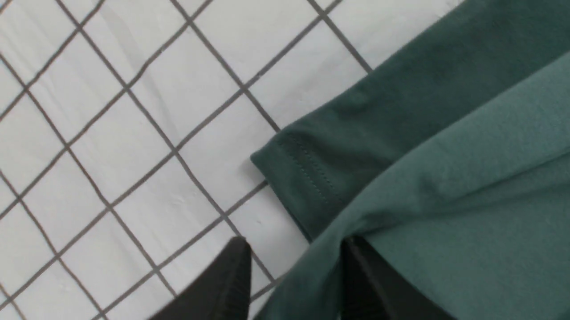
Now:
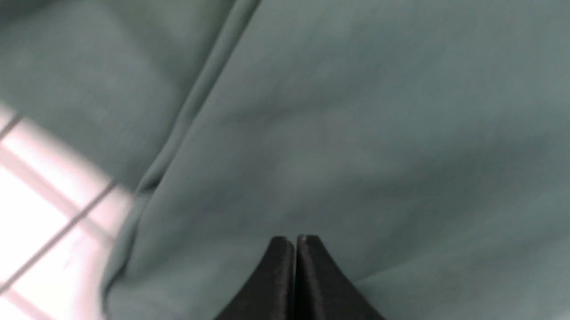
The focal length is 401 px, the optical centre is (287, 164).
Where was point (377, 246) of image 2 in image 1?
out of view
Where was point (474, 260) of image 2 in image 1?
out of view
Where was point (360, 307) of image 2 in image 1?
on the gripper
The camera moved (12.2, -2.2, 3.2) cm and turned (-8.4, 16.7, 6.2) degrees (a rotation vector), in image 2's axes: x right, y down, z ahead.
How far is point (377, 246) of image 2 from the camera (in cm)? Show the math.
Match in image 1: out of view, so can't triangulate
Depth by eye ≈ 16.3 cm
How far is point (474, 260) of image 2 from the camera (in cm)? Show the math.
Match in image 1: out of view, so can't triangulate
Depth by eye ≈ 16.1 cm
